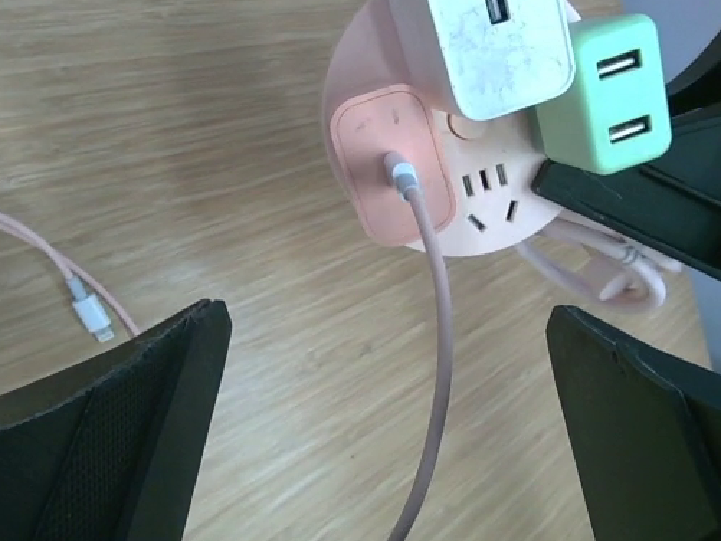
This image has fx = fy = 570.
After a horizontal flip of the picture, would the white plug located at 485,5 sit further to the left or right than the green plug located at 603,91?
right

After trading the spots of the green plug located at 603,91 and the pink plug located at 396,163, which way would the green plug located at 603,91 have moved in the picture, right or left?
left

